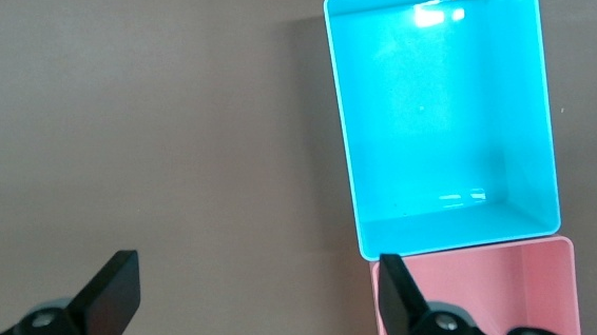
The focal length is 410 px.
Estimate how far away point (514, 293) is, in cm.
57.8
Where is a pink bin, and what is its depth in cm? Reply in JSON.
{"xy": [513, 286], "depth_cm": 57.8}
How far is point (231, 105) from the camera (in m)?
0.575
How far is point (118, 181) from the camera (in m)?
0.587
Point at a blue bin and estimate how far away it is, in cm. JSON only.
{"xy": [438, 60], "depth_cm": 56.2}
